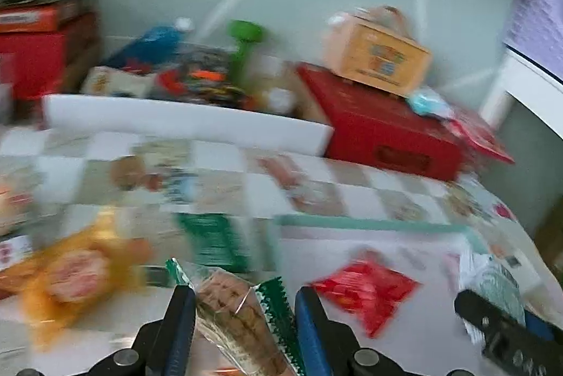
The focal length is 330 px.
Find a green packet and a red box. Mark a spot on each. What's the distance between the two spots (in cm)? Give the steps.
Green packet: pixel (247, 321), depth ≈ 12.3 cm
Red box: pixel (40, 56), depth ≈ 43.3 cm
Gap across the image ≈ 44.6 cm
Depth gap = 43.3 − 12.3 = 31.0 cm
Total distance = √(gap across the image² + depth gap²) = √(44.6² + 31.0²) = 54.3 cm
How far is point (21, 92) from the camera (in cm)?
45.7
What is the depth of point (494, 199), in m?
0.53
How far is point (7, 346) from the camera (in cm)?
18.7
